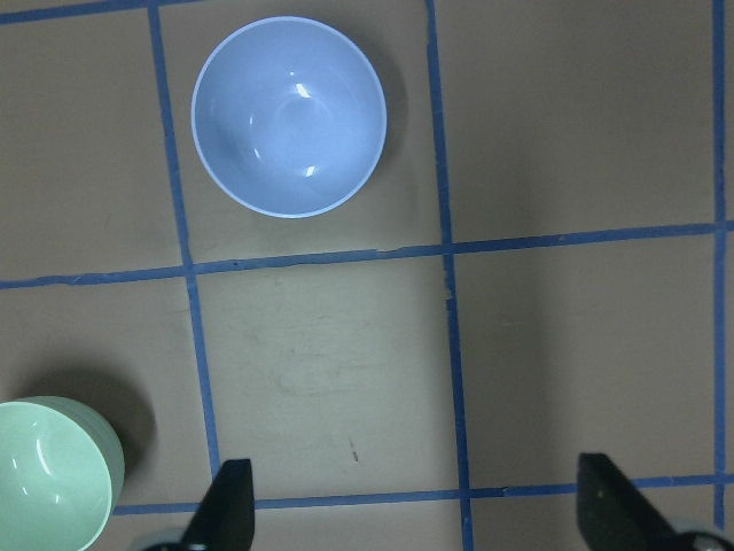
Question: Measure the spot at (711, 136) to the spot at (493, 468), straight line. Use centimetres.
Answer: 35.7

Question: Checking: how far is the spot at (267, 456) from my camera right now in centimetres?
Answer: 51.9

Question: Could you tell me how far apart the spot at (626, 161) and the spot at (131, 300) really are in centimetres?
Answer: 46.9

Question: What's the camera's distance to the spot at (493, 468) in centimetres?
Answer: 50.9

